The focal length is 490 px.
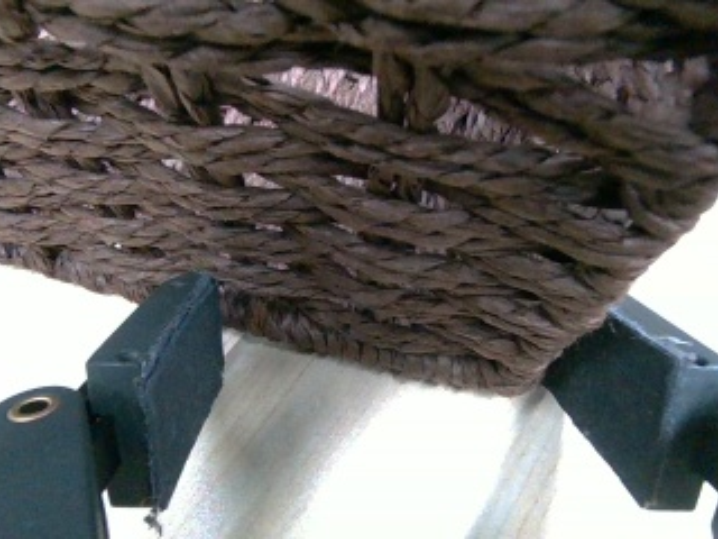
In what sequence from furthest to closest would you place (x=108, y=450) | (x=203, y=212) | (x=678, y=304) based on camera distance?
(x=678, y=304) → (x=203, y=212) → (x=108, y=450)

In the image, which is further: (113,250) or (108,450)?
(113,250)

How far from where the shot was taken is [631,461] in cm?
6.7

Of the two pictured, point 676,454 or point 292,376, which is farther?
point 292,376

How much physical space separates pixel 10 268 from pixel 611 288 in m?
0.134

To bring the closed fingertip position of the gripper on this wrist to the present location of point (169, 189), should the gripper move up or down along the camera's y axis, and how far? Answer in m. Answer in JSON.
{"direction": "up", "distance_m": 0.022}

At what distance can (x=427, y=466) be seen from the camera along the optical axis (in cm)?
9.8

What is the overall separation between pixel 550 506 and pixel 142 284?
0.094 m

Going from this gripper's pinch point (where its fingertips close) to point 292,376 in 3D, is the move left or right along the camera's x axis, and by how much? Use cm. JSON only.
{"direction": "left", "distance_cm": 2.0}

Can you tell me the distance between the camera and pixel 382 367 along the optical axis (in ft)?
0.347

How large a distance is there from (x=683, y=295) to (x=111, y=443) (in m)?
0.125

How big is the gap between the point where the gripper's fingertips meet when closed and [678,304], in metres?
0.071

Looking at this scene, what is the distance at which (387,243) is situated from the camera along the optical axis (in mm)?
87

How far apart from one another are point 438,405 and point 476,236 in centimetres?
4.2

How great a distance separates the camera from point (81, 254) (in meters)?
0.109

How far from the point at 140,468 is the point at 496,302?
0.058 metres

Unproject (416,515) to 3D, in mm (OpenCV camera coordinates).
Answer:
(11, 47, 94)

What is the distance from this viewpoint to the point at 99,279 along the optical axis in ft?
0.366

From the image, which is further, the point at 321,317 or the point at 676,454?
the point at 321,317

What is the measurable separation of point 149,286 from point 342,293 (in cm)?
4.2

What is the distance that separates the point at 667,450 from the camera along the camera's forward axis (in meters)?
0.062

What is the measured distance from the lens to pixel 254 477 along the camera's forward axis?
0.317ft

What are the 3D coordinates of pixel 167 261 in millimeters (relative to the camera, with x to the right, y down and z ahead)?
(-40, -2, 100)

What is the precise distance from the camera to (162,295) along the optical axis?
7.7 cm

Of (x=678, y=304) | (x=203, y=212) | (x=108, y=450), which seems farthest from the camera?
(x=678, y=304)

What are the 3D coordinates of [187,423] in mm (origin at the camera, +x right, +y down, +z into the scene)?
(-26, 23, 72)

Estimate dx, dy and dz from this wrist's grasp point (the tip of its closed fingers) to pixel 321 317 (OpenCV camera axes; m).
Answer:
(-0.013, 0.003, -0.012)
